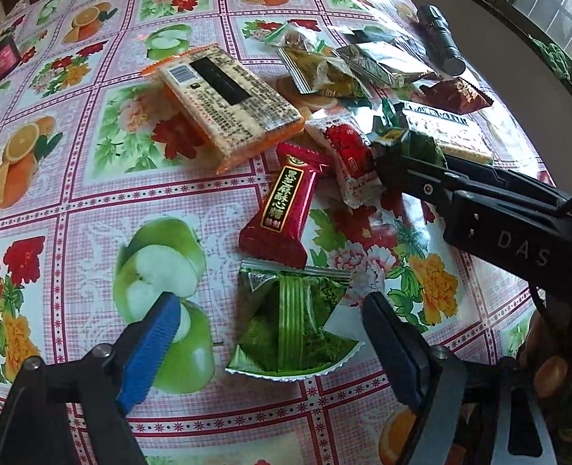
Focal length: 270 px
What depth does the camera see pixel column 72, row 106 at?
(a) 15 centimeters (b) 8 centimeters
a
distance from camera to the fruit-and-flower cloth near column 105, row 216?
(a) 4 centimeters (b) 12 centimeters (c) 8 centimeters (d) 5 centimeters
b
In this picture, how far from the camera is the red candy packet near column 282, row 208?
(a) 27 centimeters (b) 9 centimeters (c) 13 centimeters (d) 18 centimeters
c
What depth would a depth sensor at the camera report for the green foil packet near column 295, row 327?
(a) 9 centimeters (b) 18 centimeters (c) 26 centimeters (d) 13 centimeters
a
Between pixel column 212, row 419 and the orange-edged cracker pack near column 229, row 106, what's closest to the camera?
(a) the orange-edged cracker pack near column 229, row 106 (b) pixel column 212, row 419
b
